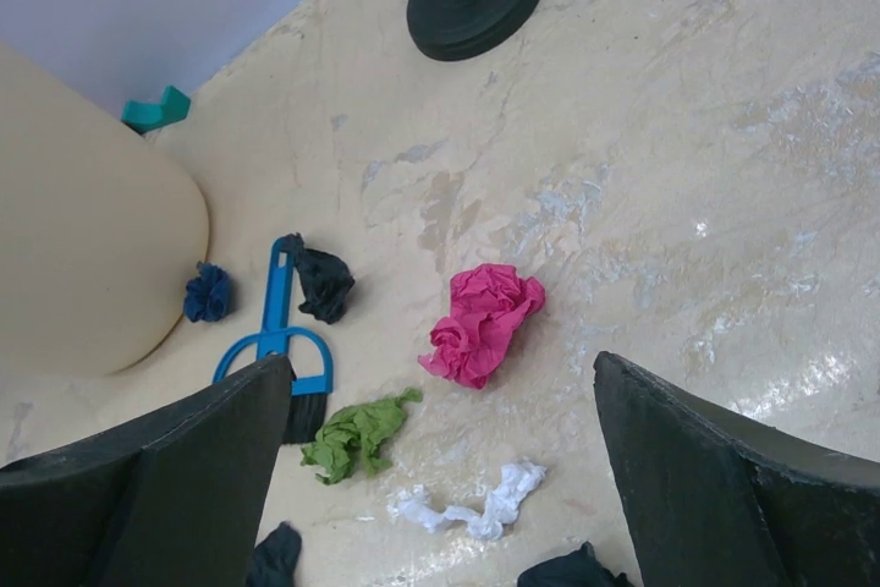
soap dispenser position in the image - soap dispenser not visible
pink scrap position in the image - (482,322)
